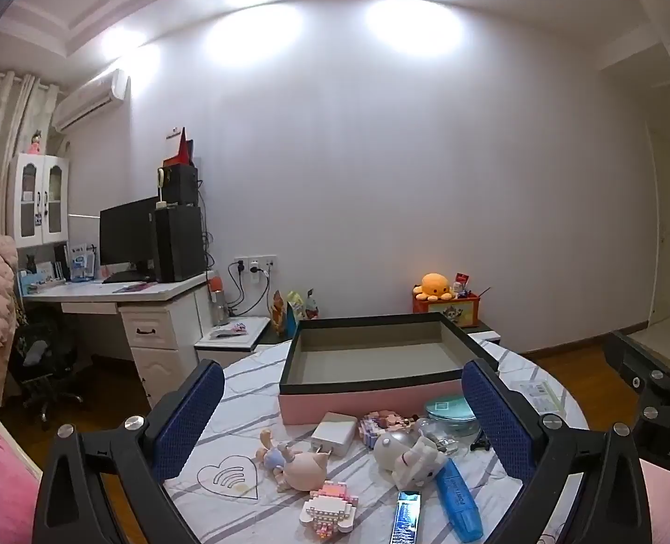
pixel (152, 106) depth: 140.8 centimetres.
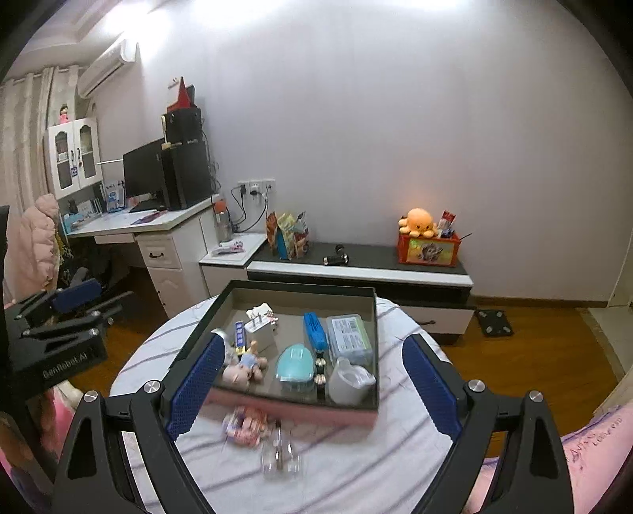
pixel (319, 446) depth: 23.7 centimetres.
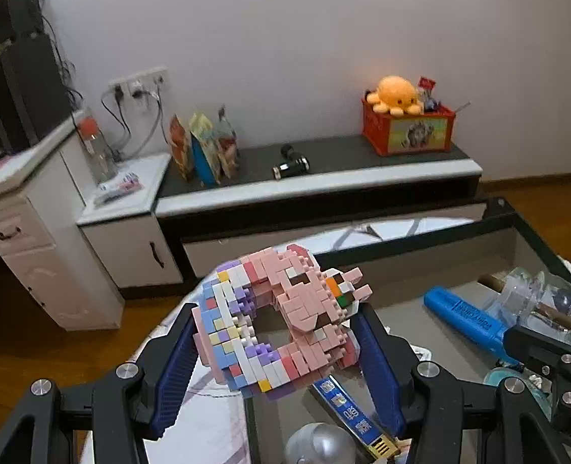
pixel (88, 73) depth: 90.8 centimetres.
